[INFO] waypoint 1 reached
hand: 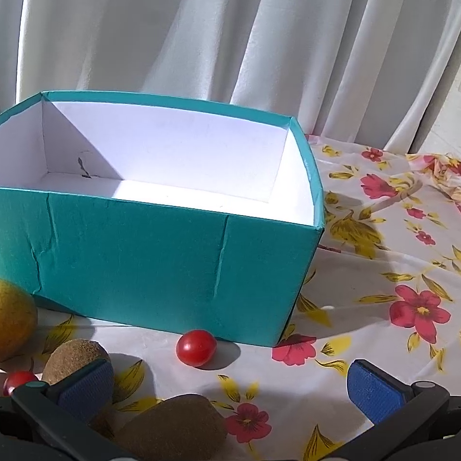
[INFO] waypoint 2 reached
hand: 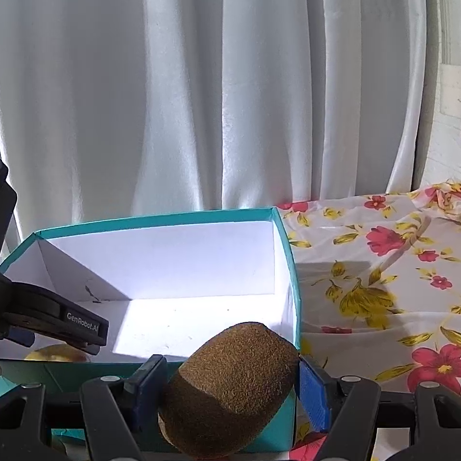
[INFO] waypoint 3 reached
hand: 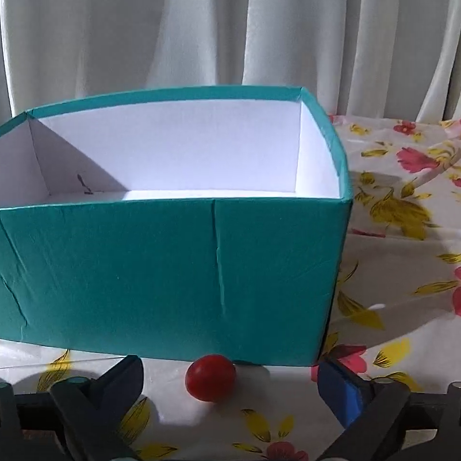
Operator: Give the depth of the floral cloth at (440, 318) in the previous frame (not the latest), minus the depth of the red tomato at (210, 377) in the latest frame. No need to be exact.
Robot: 168 millimetres.
